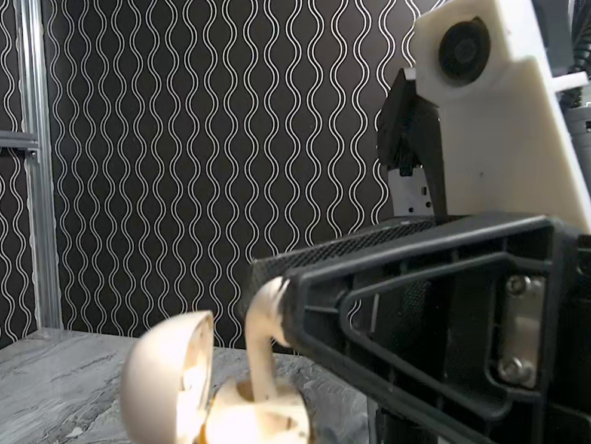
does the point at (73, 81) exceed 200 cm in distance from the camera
nope
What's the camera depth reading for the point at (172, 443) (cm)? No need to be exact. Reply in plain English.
Around 7 cm.
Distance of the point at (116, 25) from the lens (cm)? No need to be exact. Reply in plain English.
Close to 81 cm.
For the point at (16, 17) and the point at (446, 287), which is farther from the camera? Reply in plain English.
The point at (16, 17) is deeper.
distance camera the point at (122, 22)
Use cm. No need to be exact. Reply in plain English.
Estimated at 81 cm.
